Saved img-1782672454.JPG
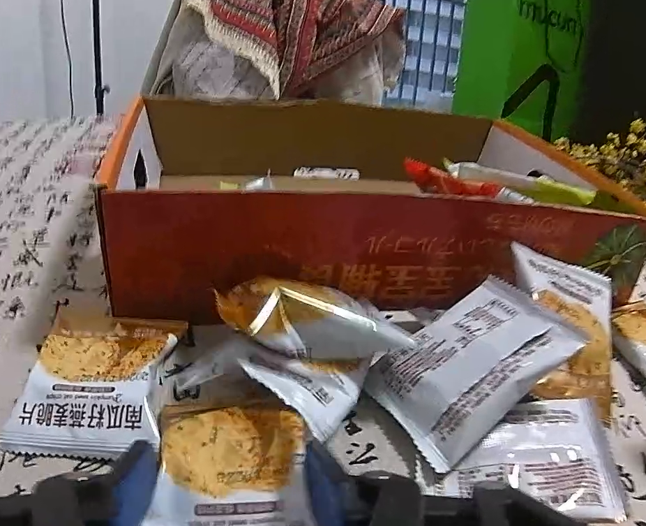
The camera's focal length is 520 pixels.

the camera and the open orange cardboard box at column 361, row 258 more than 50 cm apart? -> No.
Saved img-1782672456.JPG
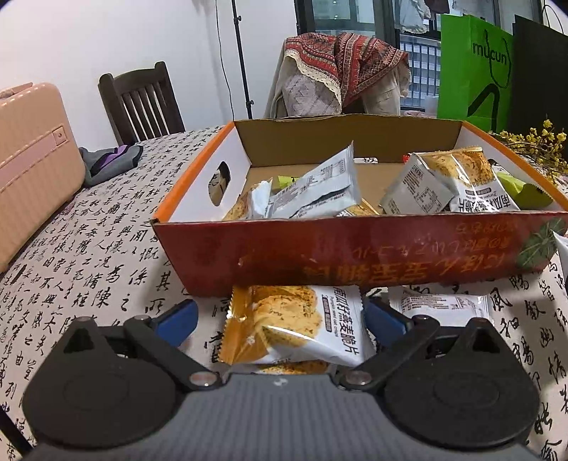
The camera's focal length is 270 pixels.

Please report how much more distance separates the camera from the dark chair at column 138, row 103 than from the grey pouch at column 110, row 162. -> 30 cm.
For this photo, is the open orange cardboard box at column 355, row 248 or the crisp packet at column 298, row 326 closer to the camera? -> The crisp packet.
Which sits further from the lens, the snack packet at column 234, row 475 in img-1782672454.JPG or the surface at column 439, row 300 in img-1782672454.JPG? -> The surface at column 439, row 300 in img-1782672454.JPG.
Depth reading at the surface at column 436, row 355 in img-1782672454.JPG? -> 21 cm.
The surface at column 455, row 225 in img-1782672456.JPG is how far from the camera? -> 13 cm.
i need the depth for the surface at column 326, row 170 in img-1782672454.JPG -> 46 cm.
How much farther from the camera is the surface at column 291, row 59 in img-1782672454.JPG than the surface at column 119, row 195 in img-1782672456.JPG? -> 75 cm.
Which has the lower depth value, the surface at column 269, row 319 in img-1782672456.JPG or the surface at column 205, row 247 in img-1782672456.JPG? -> The surface at column 269, row 319 in img-1782672456.JPG.
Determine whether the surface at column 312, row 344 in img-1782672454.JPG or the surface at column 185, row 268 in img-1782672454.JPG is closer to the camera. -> The surface at column 312, row 344 in img-1782672454.JPG.
